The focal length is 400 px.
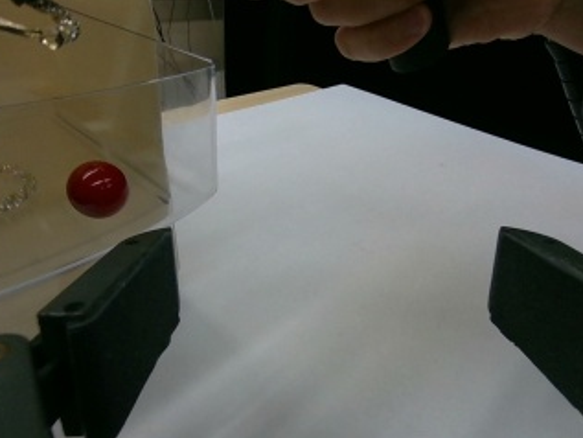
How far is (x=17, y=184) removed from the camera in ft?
0.383

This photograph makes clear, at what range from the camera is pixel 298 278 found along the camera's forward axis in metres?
0.305

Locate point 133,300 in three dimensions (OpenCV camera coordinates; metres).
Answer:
(-0.030, 0.015, 0.076)

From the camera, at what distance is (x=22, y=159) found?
4.55 inches

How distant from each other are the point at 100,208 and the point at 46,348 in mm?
68

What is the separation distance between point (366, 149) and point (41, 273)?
1.436ft

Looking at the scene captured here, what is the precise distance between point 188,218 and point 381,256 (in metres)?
0.172

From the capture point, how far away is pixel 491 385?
239mm

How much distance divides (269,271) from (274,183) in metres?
0.138

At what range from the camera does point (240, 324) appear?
0.265 meters

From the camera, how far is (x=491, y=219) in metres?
0.400

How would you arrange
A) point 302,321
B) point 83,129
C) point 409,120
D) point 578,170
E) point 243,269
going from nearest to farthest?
point 83,129 < point 302,321 < point 243,269 < point 578,170 < point 409,120

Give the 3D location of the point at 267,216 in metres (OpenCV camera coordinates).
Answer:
(-0.022, -0.003, 0.372)

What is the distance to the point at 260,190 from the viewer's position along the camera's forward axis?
40.8 cm

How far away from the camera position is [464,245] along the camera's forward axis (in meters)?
0.359

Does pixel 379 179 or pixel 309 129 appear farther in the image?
pixel 309 129

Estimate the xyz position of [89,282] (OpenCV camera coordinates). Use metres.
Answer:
(-0.037, 0.012, 0.073)

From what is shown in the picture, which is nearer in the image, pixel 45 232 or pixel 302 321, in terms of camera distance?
pixel 45 232

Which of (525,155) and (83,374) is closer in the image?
(83,374)

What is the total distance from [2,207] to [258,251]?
0.728 ft

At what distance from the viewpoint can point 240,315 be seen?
0.271 meters

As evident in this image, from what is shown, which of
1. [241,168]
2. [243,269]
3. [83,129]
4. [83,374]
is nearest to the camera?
[83,374]

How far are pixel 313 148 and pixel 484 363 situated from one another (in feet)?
1.067
